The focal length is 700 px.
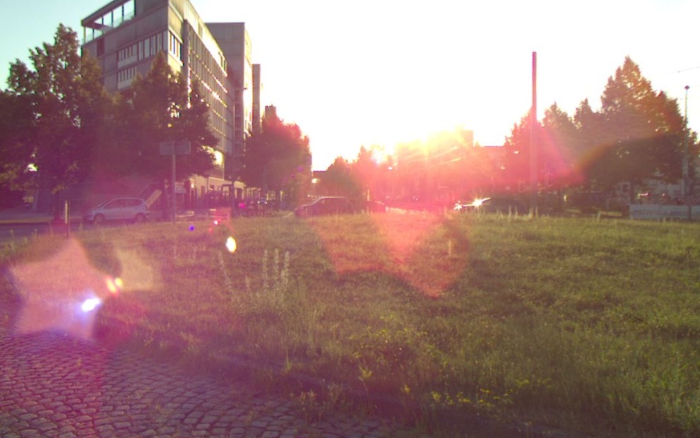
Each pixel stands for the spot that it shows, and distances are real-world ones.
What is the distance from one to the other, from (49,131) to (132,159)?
7198 mm

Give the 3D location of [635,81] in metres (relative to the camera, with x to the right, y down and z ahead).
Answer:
(27.05, -12.94, 70.97)

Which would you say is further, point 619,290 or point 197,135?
point 197,135

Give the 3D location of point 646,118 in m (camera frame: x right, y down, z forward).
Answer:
(27.88, -9.41, 70.76)

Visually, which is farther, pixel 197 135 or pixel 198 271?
pixel 197 135

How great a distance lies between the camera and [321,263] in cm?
1104

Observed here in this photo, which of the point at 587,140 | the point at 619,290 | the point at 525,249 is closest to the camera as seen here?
the point at 619,290

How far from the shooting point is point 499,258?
11620mm

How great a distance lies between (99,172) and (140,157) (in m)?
6.32

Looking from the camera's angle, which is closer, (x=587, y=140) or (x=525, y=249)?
(x=525, y=249)

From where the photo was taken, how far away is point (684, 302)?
7.81 meters

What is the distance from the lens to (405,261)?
1142cm

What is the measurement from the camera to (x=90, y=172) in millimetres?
46233

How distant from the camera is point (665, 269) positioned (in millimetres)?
10721

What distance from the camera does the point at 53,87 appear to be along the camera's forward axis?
150 ft

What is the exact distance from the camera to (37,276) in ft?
32.6

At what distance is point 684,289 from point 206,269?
640 cm

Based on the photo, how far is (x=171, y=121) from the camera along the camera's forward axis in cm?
5288

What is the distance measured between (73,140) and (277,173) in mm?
28266

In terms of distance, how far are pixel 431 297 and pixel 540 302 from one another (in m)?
1.14

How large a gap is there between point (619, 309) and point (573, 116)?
80.0m

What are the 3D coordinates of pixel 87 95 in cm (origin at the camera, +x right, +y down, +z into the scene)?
(-1902, -864, 4877)

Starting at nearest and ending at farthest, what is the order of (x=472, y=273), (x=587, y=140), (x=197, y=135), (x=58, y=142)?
(x=472, y=273), (x=58, y=142), (x=197, y=135), (x=587, y=140)
